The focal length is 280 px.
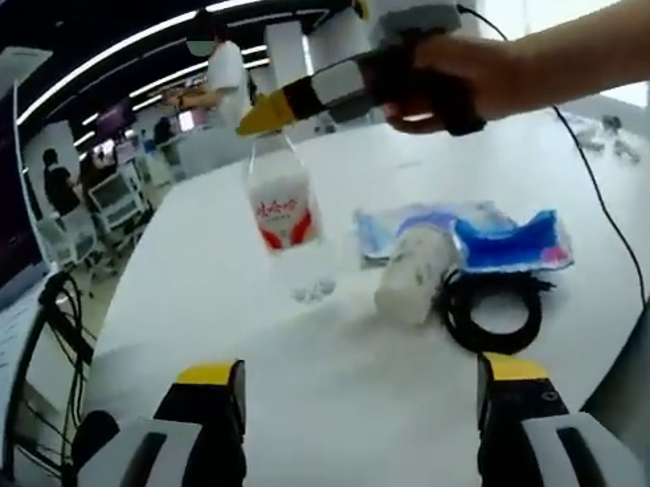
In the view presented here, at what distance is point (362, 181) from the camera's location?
1.954ft

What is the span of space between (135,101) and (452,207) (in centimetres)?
623.0

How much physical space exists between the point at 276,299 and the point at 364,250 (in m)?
0.126

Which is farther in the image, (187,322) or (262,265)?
(262,265)

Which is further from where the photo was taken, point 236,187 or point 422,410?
point 236,187

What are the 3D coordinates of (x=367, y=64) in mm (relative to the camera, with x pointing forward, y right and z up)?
(148, 24, 112)

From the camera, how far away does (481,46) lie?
0.449 ft

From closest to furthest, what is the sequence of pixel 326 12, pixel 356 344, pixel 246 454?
pixel 246 454 → pixel 356 344 → pixel 326 12

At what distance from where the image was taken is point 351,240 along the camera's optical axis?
411 millimetres

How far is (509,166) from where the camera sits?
54.1 cm

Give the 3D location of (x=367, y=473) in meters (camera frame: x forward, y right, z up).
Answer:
(0.150, 0.025, -0.164)

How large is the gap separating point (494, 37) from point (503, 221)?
284.0 centimetres

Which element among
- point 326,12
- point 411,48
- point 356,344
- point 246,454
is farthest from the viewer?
point 326,12

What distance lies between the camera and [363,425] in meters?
0.185

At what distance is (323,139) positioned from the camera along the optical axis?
1068 millimetres

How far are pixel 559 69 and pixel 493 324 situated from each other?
23.2 centimetres

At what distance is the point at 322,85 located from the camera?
155 mm

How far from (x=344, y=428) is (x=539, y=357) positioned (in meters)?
0.180

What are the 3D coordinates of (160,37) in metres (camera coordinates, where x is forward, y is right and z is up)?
(3.175, -2.902, 3.415)

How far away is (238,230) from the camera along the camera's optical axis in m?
0.521

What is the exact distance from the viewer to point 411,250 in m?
0.255

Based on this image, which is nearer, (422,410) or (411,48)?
(411,48)

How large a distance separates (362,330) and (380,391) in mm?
71
